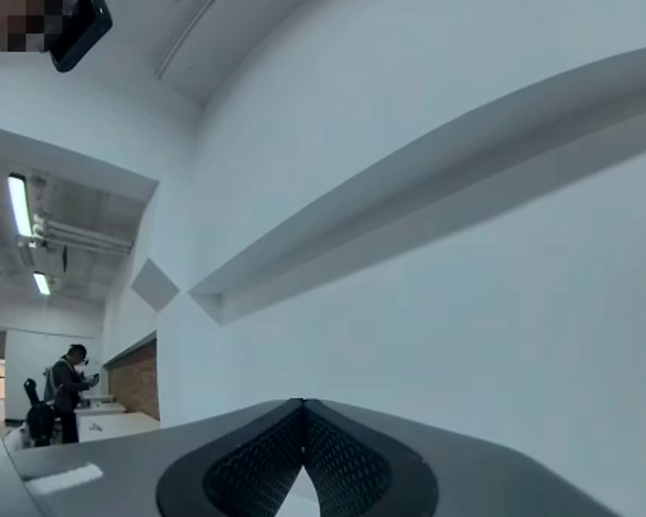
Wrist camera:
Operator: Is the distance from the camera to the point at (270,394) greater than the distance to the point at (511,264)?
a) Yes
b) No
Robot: a
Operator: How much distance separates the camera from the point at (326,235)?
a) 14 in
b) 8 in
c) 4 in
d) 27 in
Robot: d
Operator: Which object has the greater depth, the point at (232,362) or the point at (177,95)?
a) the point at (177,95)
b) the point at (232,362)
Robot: a
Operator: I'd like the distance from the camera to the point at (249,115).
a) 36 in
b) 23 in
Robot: a
